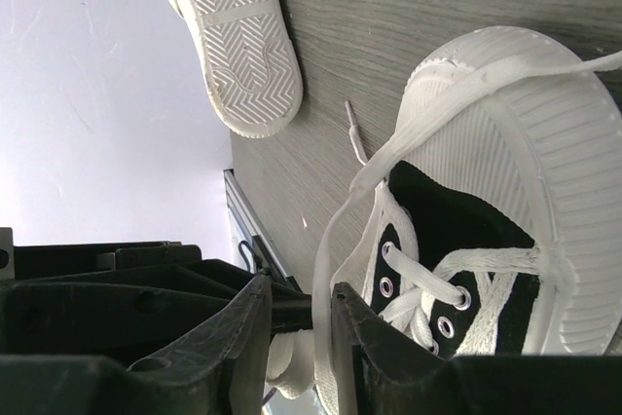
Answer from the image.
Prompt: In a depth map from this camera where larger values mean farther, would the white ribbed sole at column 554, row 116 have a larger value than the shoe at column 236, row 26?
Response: no

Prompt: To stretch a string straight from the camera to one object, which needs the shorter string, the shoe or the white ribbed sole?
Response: the white ribbed sole

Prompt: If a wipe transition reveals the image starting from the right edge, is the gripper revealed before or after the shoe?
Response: before

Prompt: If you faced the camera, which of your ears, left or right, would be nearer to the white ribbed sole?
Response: left

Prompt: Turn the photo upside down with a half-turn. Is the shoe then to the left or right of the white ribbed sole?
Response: right

